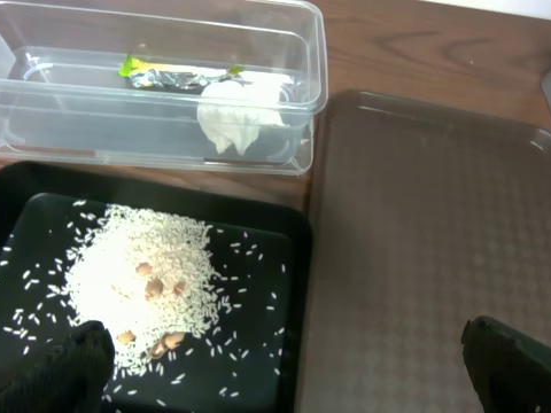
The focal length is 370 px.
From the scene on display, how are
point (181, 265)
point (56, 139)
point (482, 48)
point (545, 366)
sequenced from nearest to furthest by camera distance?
point (545, 366) → point (181, 265) → point (56, 139) → point (482, 48)

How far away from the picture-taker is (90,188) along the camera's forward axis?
0.340m

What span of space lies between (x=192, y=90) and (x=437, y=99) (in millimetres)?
299

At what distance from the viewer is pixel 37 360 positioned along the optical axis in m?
0.071

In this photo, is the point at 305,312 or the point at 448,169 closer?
the point at 305,312

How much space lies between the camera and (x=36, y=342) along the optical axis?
0.966ft

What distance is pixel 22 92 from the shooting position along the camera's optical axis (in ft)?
0.922

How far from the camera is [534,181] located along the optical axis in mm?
415

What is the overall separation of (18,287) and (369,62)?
0.451 metres

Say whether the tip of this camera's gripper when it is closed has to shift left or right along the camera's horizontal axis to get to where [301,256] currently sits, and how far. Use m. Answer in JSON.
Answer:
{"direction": "right", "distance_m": 0.022}

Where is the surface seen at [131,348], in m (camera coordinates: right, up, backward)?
(-0.115, -0.113, -0.299)

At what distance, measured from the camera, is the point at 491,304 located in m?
0.347

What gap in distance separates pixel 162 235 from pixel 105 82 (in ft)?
0.642

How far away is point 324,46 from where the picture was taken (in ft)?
1.082

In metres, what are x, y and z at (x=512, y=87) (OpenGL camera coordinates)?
(0.316, 0.159, -0.485)

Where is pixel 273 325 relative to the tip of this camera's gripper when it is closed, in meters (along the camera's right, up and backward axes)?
(-0.003, -0.068, -0.224)

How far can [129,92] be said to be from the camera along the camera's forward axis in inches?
11.16

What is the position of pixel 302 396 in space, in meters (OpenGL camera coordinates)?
(0.022, -0.153, -0.297)

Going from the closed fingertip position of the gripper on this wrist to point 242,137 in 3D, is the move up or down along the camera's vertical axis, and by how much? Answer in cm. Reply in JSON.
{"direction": "up", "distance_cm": 9.7}

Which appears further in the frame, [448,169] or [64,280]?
[448,169]

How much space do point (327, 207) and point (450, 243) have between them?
0.130m

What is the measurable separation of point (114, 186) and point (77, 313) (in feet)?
0.364

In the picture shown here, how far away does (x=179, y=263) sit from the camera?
329 millimetres

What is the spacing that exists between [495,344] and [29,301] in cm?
34.0

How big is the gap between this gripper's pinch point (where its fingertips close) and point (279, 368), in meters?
0.232

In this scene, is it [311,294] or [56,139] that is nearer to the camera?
[311,294]

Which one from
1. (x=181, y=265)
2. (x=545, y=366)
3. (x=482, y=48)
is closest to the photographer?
(x=545, y=366)
